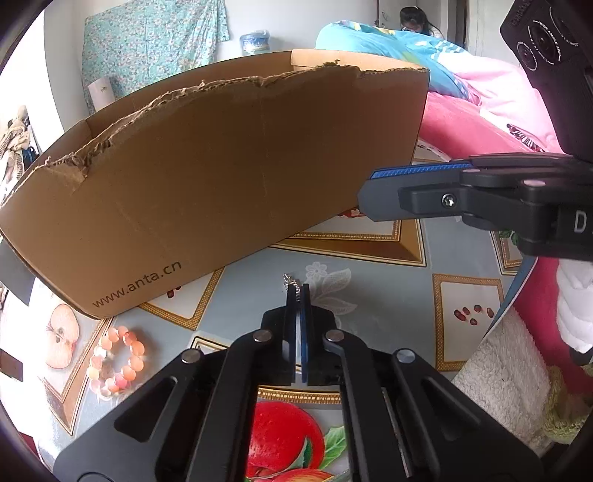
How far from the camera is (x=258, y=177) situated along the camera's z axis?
11.4cm

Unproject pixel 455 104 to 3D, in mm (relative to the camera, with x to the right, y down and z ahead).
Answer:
(359, -301, 361)

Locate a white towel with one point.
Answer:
[508, 378]

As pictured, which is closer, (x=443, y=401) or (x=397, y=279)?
(x=443, y=401)

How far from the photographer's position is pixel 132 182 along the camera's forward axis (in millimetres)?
77

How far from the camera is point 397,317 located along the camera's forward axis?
0.118m

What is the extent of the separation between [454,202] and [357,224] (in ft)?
0.349

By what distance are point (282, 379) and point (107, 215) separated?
10.4cm

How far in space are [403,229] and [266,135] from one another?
0.124 metres

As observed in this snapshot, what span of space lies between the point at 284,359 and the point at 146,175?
0.093 meters

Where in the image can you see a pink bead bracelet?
(117, 362)

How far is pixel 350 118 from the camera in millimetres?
116

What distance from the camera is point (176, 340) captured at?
11.3 cm

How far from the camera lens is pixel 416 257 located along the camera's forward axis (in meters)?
0.145

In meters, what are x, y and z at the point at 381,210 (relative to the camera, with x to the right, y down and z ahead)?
(0.035, -0.010, 0.091)

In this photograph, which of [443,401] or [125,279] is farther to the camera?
[125,279]

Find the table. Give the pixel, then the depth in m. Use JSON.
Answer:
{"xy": [389, 297], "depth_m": 0.127}

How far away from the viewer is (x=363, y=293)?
13.1 cm

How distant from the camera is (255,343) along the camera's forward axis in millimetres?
74

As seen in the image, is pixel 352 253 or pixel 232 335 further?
pixel 352 253

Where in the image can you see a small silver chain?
(290, 282)
